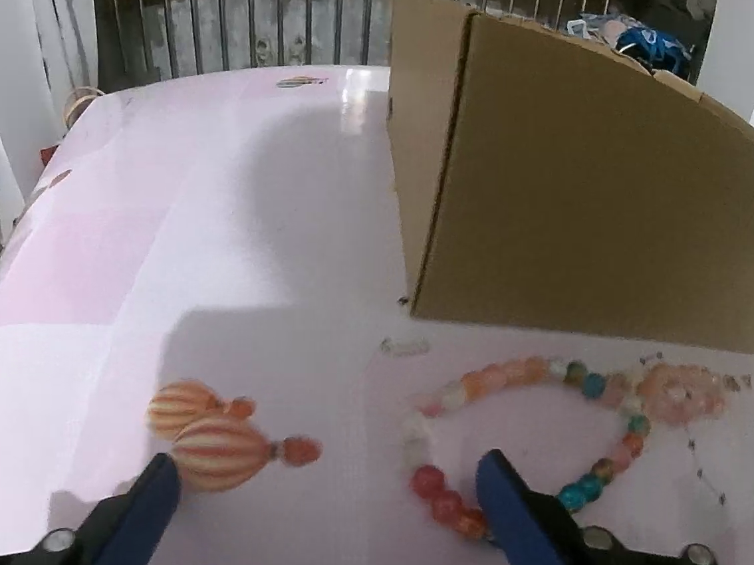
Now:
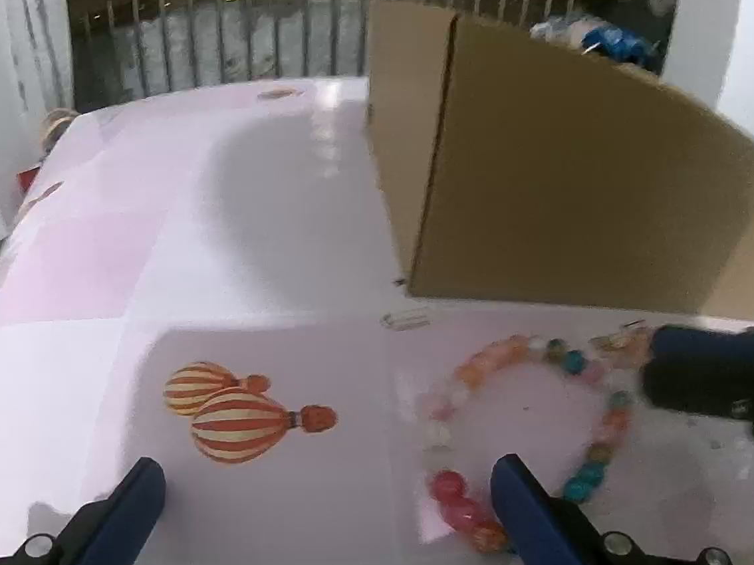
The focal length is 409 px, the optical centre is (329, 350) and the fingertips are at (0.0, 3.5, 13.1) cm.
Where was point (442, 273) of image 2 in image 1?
[448, 294]
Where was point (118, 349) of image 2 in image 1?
[107, 359]
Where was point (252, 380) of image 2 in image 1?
[236, 404]
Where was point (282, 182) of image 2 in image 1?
[293, 180]
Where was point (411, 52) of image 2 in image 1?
[431, 49]
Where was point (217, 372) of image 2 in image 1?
[202, 392]
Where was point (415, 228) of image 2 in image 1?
[423, 249]
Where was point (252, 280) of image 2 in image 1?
[250, 288]
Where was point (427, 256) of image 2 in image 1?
[434, 279]
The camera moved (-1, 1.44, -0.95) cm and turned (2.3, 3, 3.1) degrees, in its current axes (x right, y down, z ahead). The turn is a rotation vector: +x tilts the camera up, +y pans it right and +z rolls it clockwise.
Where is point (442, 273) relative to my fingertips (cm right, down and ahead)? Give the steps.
In image 1: (448, 294)
Lens distortion: small
Corrected for the turn = (448, 294) rotated by (-2.3, -3, -3.1) degrees = (422, 306)
Parallax in y = 306 − 273 = 33 px
Pixels from centre = 306 − 350 = -44 px
Depth = (focal length × move down − pixels from centre × move ahead) / parallax = (409 × 1.44 − (-44) × (-0.95)) / 33 = (588.96 − 41.8) / 33 = 547.16 / 33 = 16.6 cm
Right of the camera ≈ 4.8 cm
Down from the camera ≈ -3.2 cm
Offset = (right, down, depth) − fingertips = (4.8, -3.2, 16.6) − (0.0, 3.5, 13.1) = (4.8, -6.7, 3.5) cm
Between the fingers? no
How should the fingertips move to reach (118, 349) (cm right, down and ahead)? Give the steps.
In image 1: (107, 359)
Lens distortion: noticeable, but triangulation still works here
Corrected for the turn = (107, 359) rotated by (-2.3, -3, -3.1) degrees = (79, 389)
Parallax in y = 389 − 349 = 40 px
Pixels from centre = 389 − 350 = 39 px
Depth = (focal length × move down − pixels from centre × move ahead) / parallax = (409 × 1.44 − 39 × (-0.95)) / 40 = (588.96 − (-37.05)) / 40 = 626.01 / 40 = 15.7 cm
Right of the camera ≈ -8.9 cm
Down from the camera ≈ 0.0 cm
Offset = (right, down, depth) − fingertips = (-8.9, 0.0, 15.7) − (0.0, 3.5, 13.1) = (-8.9, -3.5, 2.6) cm
Between the fingers? no
